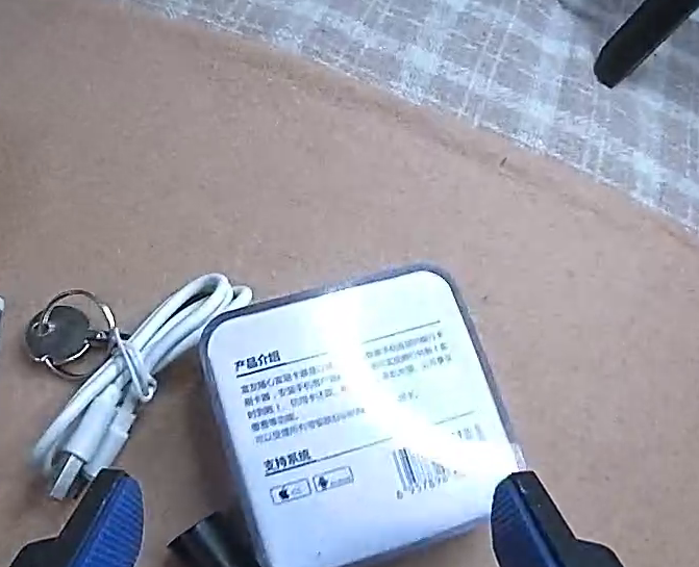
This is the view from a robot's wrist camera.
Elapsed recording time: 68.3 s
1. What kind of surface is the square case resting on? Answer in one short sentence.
It is resting on a plain brown surface.
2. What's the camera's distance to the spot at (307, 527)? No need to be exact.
Close to 14 centimetres.
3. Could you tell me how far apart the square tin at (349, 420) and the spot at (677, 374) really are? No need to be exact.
Approximately 12 centimetres.
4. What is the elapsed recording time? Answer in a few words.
68.3 seconds
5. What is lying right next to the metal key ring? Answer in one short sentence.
A coiled USB cable is lying right next to the key ring.
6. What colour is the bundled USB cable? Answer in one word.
White
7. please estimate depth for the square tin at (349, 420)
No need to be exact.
15 centimetres.
